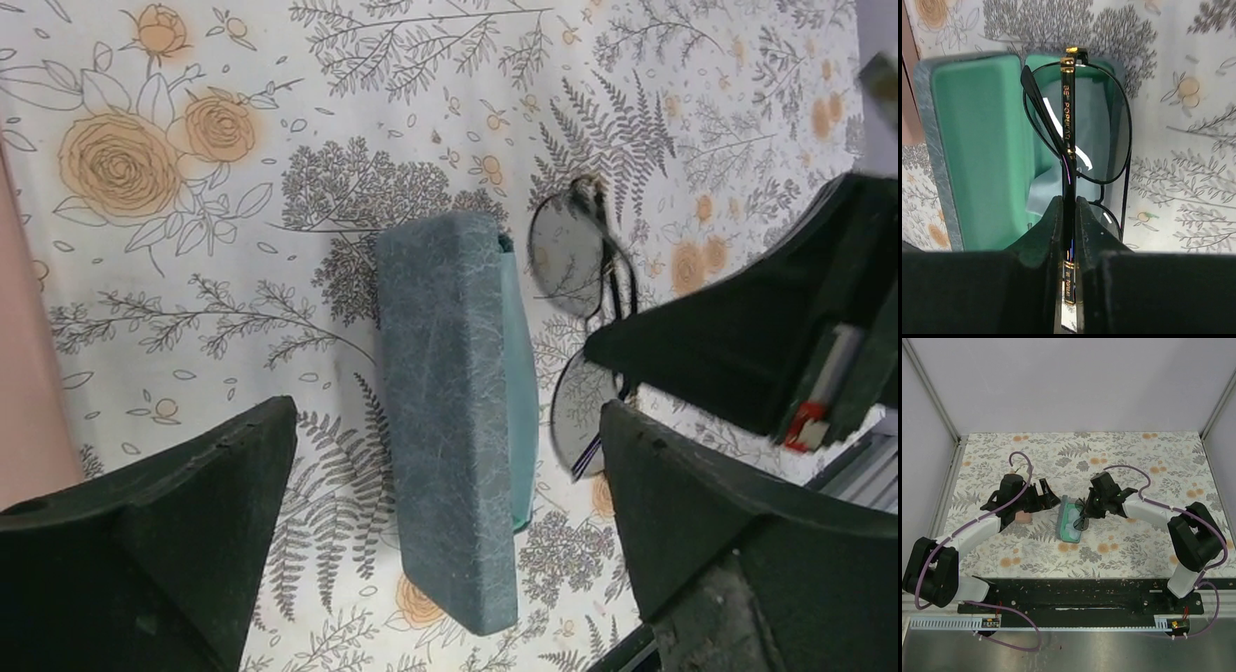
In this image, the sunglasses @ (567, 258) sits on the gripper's right.
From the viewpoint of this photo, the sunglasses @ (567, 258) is 0.337 m away.
